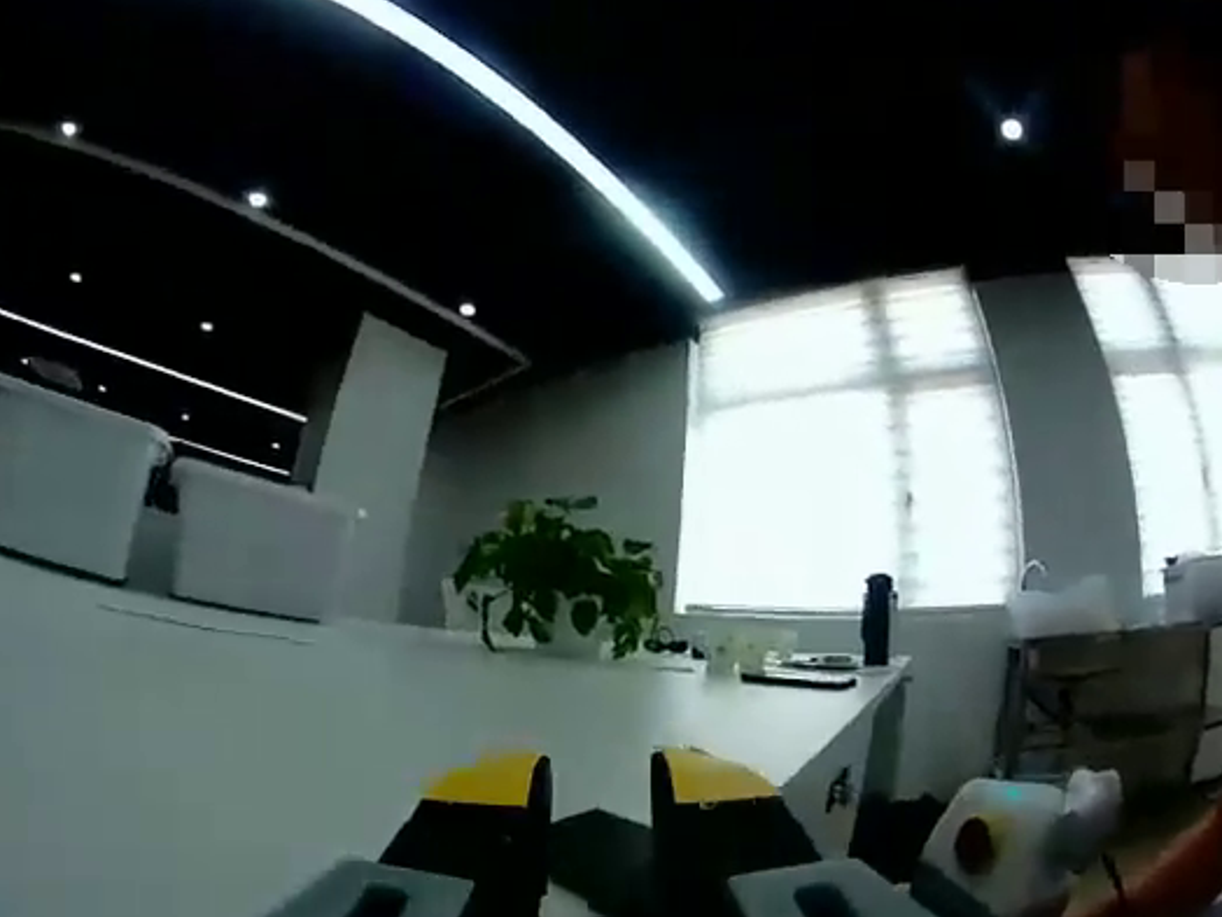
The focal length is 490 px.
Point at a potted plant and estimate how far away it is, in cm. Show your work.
Position in the image: (553, 582)
Endpoints: (527, 635), (607, 532)
Size in the image = √((607 - 527)² + (635 - 532)²) = 130 px
Physical size ≈ 26.9 cm
Distance from the camera = focal length × physical size / size in the image = 490 × 26.9 / 130 = 101.4 cm
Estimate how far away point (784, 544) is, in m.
2.33
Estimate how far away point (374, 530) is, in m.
2.94
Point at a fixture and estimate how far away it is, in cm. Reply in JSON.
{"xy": [600, 852], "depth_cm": 13.2}
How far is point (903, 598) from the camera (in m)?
1.87
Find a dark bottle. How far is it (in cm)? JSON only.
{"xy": [875, 621], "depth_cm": 101.4}
